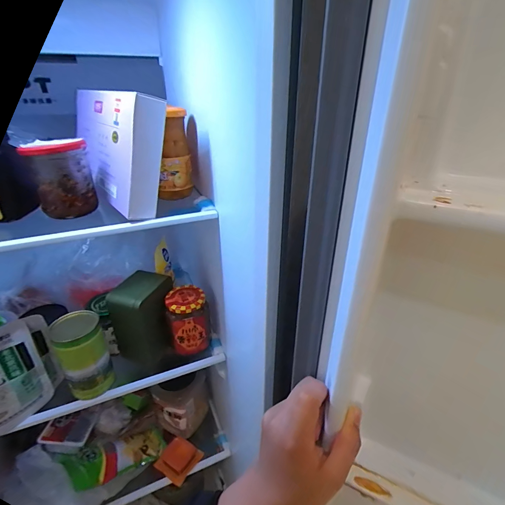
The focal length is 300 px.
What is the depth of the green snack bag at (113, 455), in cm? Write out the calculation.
Edge pixels: (68, 477), (162, 435)
Actual size ≈ 21.4 cm
Apparent size = √((162 − 68)² + (477 − 435)²) = 103 px
Distance = focal length × actual size / apparent size = 300 × 21.4 / 103 = 62.3 cm
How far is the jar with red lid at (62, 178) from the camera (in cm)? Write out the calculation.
Edge pixels: (49, 140), (67, 219)
Actual size ≈ 9.7 cm
Apparent size = √((67 − 49)² + (219 − 140)²) = 81 px
Distance = focal length × actual size / apparent size = 300 × 9.7 / 81 = 35.9 cm
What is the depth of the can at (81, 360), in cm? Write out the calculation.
Edge pixels: (68, 312), (96, 397)
Actual size ≈ 13.6 cm
Apparent size = √((96 − 68)² + (397 − 312)²) = 89 px
Distance = focal length × actual size / apparent size = 300 × 13.6 / 89 = 45.8 cm
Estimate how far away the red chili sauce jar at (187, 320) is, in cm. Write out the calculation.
Edge pixels: (182, 285), (194, 355)
Actual size ≈ 12.2 cm
Apparent size = √((194 − 182)² + (355 − 285)²) = 71 px
Distance = focal length × actual size / apparent size = 300 × 12.2 / 71 = 51.5 cm
